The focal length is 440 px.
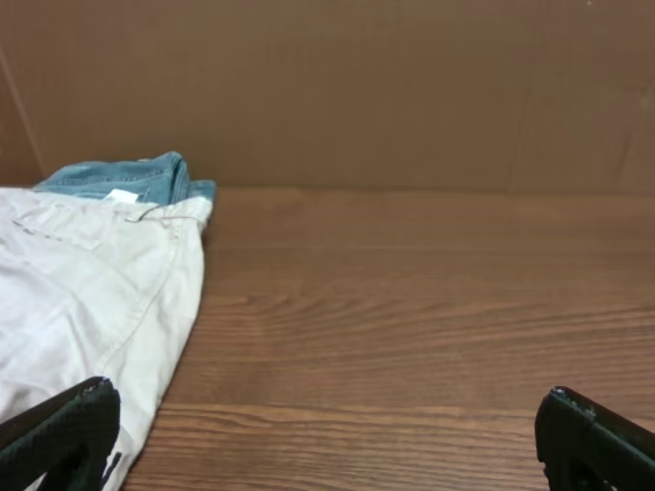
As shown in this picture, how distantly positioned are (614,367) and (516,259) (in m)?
0.156

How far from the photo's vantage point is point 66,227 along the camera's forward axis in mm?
436

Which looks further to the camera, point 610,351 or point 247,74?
point 247,74

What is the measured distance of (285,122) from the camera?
59.0 centimetres

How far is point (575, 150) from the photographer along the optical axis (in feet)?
1.914

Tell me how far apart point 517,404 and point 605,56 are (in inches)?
17.69

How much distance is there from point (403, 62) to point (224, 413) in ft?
1.465

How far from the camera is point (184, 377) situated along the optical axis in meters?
0.328

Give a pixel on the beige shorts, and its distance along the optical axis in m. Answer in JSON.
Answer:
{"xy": [18, 314], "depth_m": 0.334}

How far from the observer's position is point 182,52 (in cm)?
55.4

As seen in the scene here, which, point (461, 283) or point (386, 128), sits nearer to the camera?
point (461, 283)

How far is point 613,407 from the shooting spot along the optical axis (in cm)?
30.2

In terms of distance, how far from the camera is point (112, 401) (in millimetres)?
94

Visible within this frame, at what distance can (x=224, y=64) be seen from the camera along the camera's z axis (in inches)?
21.94

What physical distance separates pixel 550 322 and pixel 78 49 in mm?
629

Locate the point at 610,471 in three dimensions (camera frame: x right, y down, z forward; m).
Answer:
(0.047, 0.037, 0.071)

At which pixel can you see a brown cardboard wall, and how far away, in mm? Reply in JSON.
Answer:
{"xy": [440, 82], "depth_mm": 550}

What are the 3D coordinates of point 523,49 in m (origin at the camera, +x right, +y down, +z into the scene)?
(0.235, -0.235, 0.525)

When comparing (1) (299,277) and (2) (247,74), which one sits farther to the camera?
(2) (247,74)

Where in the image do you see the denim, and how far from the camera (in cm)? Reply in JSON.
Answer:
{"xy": [123, 179], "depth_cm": 55.1}
